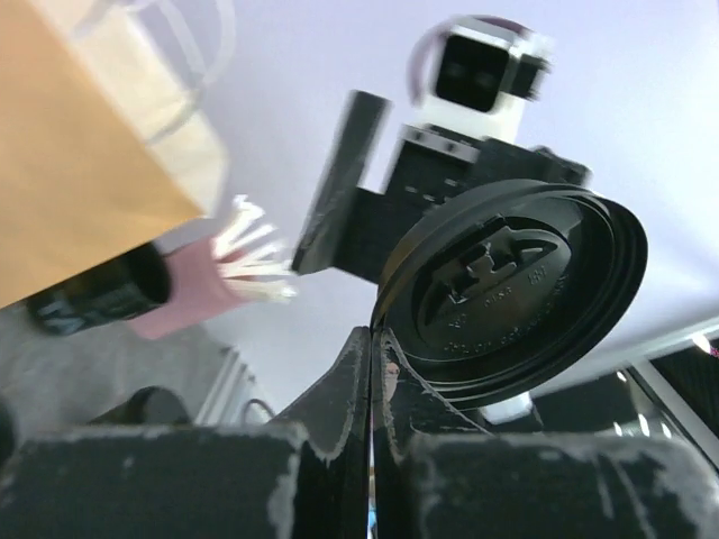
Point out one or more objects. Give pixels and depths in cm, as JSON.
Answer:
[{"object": "black lid", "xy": [510, 292], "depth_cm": 15.6}]

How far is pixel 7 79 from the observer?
12.52 inches

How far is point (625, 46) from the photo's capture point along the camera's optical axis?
69.4 centimetres

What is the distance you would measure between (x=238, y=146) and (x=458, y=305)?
688 mm

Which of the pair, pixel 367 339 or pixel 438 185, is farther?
pixel 438 185

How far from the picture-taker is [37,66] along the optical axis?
315 millimetres

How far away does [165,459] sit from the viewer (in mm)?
33

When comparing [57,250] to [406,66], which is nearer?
[57,250]

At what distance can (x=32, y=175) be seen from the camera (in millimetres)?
362

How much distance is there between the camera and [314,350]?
92.4cm

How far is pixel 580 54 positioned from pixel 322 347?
0.647 meters

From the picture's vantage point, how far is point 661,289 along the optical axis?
2.761 feet

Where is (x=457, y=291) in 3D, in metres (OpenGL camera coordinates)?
(0.031, -0.007, -0.152)

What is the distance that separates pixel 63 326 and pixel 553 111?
71.3cm

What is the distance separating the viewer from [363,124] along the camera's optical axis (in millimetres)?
273

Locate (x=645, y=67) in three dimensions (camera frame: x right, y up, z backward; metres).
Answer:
(0.427, 0.301, -0.705)

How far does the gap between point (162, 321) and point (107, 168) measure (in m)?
0.364

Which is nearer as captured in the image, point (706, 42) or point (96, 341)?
point (96, 341)
